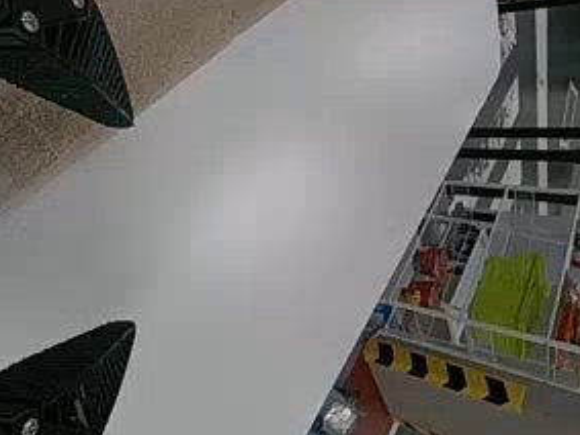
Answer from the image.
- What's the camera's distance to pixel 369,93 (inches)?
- about 21.6 in
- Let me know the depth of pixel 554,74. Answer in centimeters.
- about 577.9 cm
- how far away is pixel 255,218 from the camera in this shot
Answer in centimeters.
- about 41.3 cm
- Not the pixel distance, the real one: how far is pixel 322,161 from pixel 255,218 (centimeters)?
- about 11.8 cm
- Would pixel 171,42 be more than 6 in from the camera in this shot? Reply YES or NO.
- YES
